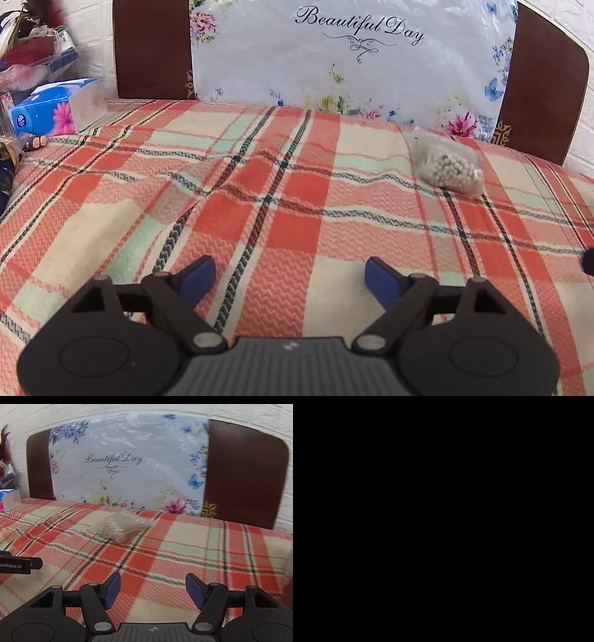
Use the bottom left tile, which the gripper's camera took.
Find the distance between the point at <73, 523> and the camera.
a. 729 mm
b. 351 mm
b

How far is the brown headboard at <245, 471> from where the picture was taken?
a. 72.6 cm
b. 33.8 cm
b

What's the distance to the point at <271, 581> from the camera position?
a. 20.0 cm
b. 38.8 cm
a

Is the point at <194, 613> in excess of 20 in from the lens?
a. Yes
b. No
b

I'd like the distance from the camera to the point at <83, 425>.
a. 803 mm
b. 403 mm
b

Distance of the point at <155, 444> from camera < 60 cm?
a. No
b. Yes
b

